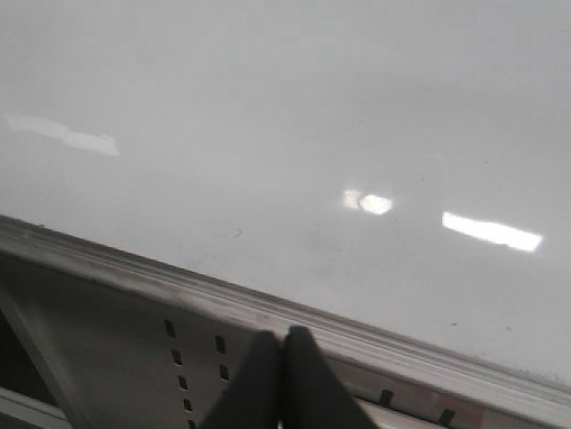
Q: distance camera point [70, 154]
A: 11.0 inches
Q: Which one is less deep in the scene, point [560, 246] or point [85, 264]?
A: Point [560, 246]
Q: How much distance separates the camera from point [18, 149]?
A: 11.2 inches
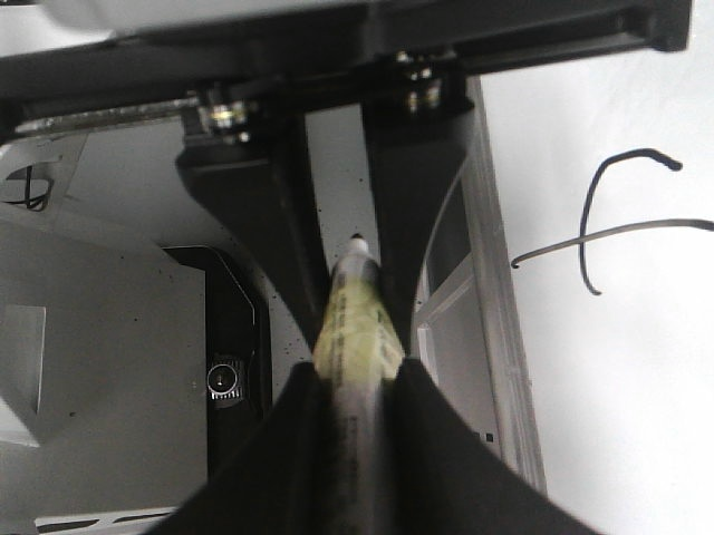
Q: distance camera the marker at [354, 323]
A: 4.6 inches
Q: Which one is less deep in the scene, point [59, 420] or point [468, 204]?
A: Point [468, 204]
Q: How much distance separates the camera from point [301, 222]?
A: 5.5 inches
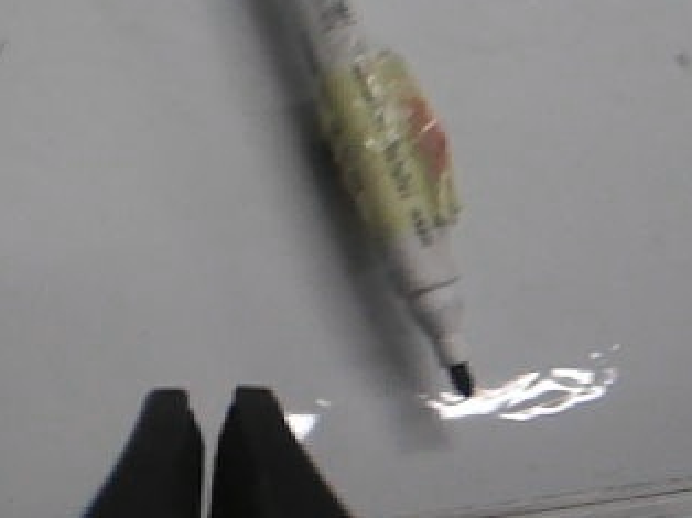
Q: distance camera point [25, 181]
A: 10.4 inches
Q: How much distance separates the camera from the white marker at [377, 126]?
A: 10.1 inches
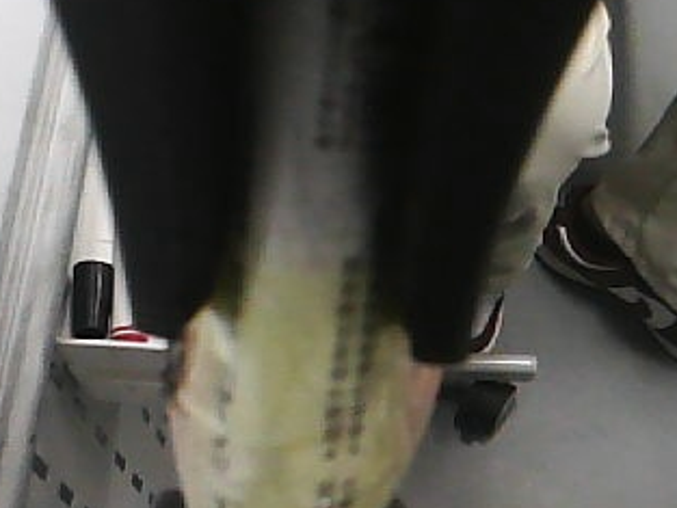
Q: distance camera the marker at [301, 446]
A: 3.0 inches
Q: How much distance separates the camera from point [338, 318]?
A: 2.7 inches
